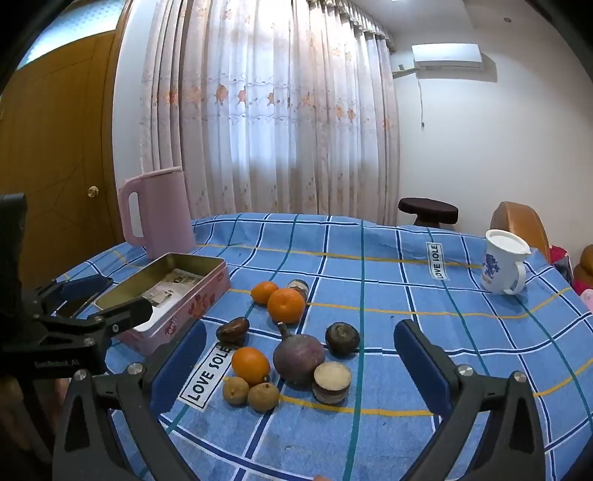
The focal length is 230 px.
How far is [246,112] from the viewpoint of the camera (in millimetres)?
1110

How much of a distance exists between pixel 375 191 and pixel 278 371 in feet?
7.075

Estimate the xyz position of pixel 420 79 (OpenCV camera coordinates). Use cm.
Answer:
(137.3, -197.6, 170.2)

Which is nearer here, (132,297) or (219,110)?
(132,297)

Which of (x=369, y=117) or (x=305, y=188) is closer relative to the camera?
(x=305, y=188)

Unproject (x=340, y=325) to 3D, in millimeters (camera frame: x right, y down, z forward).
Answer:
(47, 80, 246)

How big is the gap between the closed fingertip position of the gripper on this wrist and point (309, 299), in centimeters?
20.7

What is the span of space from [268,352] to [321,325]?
7.7 cm

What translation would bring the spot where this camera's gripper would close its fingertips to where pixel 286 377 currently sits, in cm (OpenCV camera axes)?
(-1.3, 7.9, 6.2)

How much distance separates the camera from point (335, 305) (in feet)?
1.044

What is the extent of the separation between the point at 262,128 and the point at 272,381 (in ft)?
4.467

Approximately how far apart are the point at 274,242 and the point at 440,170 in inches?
92.70

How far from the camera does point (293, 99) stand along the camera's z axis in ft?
4.176

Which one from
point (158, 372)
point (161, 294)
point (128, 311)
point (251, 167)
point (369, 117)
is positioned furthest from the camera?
point (369, 117)

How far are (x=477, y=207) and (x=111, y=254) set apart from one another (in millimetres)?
2783

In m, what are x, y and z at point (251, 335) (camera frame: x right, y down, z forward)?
(-0.059, 0.101, 0.267)

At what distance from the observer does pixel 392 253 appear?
429 millimetres

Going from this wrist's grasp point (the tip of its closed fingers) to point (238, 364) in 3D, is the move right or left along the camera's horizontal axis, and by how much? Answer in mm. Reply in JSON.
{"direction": "left", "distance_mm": 59}

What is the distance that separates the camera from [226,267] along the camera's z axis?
1.178 ft

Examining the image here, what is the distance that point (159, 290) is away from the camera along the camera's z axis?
35.4 cm

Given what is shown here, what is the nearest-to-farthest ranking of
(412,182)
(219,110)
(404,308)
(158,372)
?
(158,372) < (404,308) < (219,110) < (412,182)

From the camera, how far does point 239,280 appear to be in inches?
15.31

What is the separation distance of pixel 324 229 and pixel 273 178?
0.979m

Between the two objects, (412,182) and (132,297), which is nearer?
(132,297)

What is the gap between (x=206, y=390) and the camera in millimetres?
185

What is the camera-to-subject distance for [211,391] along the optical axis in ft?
0.606

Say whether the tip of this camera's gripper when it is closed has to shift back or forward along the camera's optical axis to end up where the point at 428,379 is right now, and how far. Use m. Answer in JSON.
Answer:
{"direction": "back", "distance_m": 0.063}
